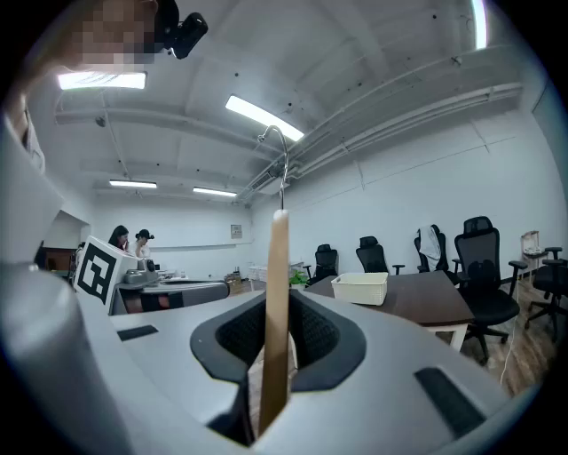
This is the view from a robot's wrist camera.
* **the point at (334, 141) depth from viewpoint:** 2.66 metres.
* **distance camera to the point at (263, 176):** 3.37 metres.
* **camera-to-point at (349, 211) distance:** 2.61 metres.
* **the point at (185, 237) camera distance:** 3.86 metres.
